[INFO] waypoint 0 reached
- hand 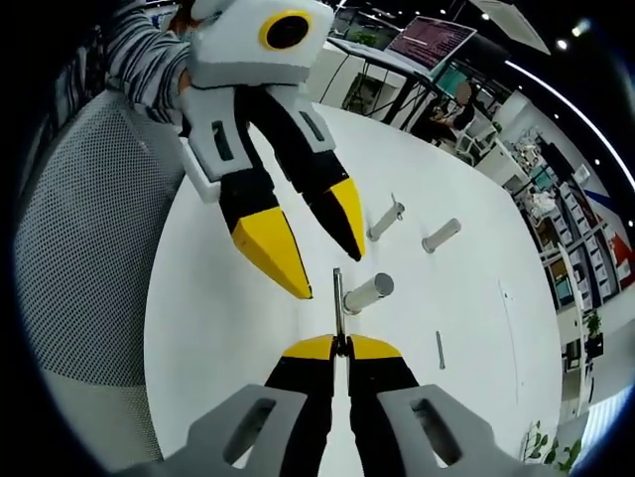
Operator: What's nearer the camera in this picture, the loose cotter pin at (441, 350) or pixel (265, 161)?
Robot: The loose cotter pin at (441, 350).
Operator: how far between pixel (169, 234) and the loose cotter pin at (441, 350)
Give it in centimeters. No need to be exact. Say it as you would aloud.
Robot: Thirty-five centimetres.
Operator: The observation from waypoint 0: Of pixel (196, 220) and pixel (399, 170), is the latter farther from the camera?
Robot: Yes.
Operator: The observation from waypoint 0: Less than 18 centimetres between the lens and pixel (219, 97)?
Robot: Yes.
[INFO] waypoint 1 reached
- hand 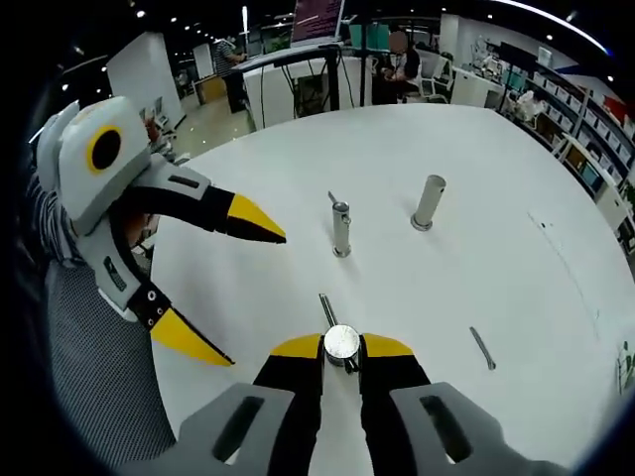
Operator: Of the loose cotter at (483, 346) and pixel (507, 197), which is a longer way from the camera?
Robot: Pixel (507, 197).
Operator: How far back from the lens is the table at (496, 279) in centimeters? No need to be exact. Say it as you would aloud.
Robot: Eighteen centimetres.
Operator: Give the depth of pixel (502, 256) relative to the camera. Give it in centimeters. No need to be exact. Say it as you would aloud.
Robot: Twenty centimetres.
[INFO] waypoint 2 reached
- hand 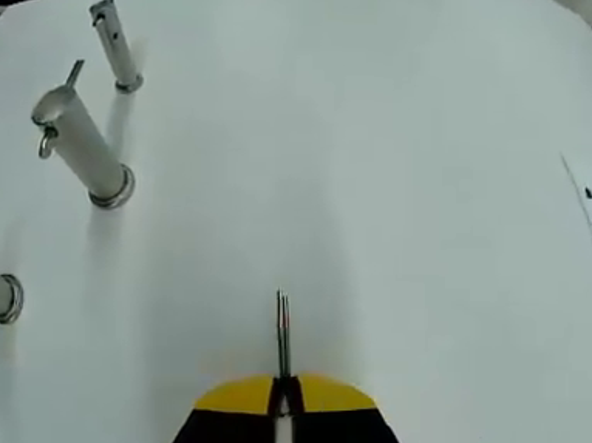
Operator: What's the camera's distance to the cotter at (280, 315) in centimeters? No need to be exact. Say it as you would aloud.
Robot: Thirteen centimetres.
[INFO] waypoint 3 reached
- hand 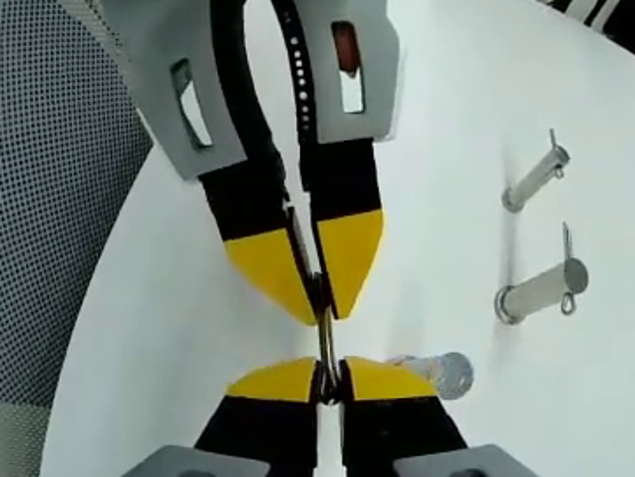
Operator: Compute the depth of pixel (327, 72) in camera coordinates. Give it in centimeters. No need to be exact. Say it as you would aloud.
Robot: Nine centimetres.
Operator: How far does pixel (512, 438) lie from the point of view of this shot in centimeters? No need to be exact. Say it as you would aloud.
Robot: Eighteen centimetres.
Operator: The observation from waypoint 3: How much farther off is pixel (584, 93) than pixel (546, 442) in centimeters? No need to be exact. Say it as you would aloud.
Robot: Thirteen centimetres.
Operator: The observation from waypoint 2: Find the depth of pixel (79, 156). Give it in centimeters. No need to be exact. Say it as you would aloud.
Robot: Eleven centimetres.
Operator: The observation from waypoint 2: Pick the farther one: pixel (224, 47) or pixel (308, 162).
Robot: Pixel (224, 47).
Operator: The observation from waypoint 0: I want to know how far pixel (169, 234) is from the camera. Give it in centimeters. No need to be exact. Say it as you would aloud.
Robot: Eighteen centimetres.
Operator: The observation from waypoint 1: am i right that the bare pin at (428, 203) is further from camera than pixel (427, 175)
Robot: No.
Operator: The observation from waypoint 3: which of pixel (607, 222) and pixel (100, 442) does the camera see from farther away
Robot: Pixel (607, 222).
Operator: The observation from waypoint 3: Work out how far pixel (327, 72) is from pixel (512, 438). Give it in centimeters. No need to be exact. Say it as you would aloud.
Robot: Twenty-three centimetres.
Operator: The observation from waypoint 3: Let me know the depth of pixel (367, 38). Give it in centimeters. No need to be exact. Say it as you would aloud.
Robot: Nine centimetres.
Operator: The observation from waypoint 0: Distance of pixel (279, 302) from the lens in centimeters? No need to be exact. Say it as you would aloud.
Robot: Nineteen centimetres.
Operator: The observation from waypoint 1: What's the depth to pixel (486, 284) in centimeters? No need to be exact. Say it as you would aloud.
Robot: Eighteen centimetres.
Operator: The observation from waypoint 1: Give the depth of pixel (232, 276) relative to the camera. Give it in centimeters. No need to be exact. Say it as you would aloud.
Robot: Twenty centimetres.
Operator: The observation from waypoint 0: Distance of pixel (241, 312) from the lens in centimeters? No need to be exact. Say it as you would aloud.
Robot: Seventeen centimetres.
